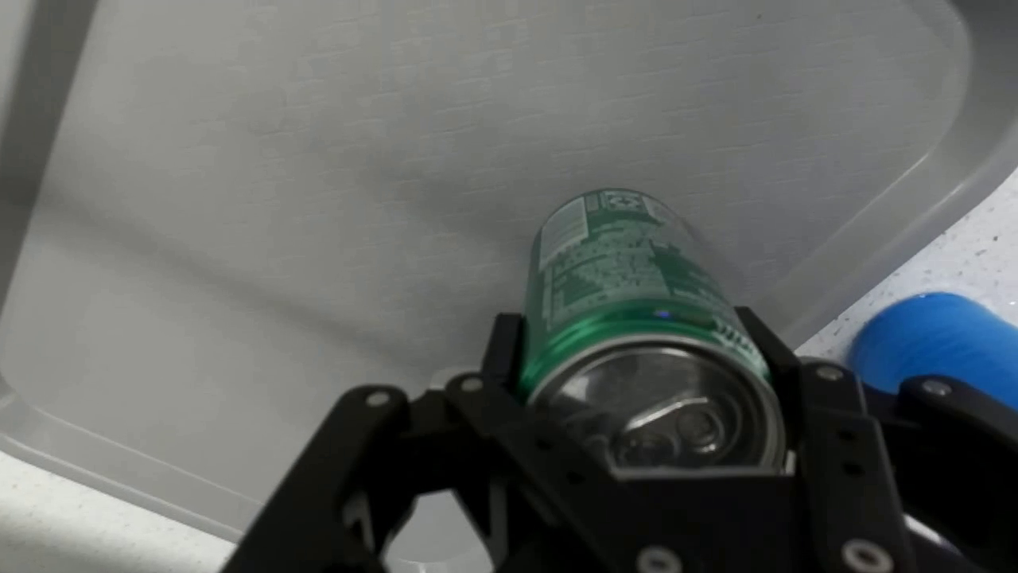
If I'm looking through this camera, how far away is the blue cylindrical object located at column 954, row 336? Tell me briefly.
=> It's 22.7 cm away.
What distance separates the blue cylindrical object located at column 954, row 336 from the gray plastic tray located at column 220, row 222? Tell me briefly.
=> Close to 29.4 cm.
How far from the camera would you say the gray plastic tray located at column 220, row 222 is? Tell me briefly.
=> 23.4 cm or so.
